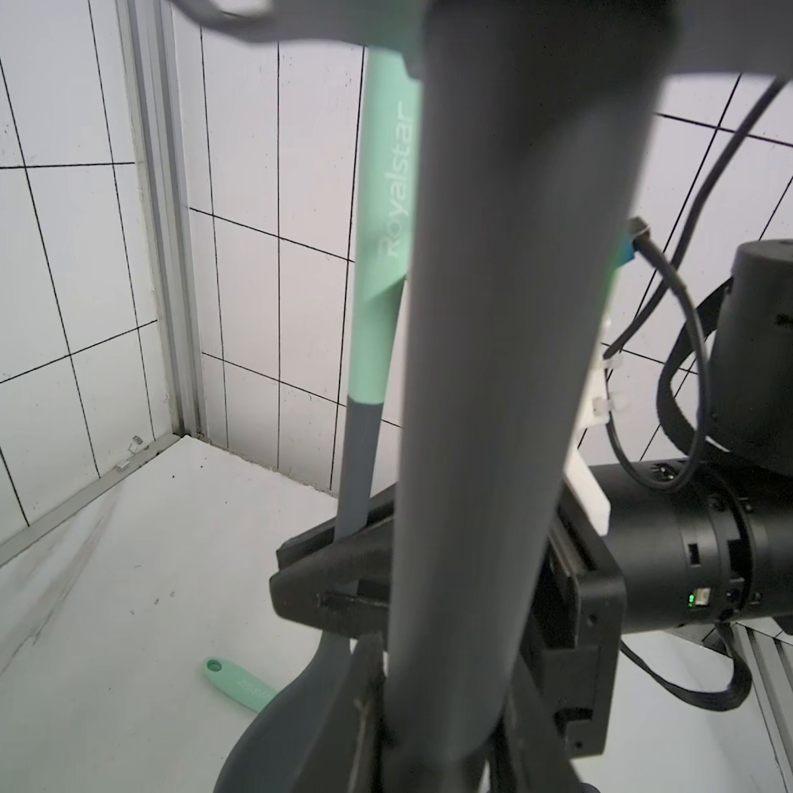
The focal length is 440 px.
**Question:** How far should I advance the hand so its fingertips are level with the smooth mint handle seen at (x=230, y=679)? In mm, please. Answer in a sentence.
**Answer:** Moving straight along its axis, the tool tip reaches the level of the smooth mint handle seen at (x=230, y=679) after 155 mm.

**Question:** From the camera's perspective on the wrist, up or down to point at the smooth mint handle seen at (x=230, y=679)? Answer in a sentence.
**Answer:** The gripper, to aim squarely at the smooth mint handle seen at (x=230, y=679), must move in the image down.

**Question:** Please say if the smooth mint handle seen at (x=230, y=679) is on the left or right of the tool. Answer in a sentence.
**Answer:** In this image, the smooth mint handle seen at (x=230, y=679) sits on the gripper's left.

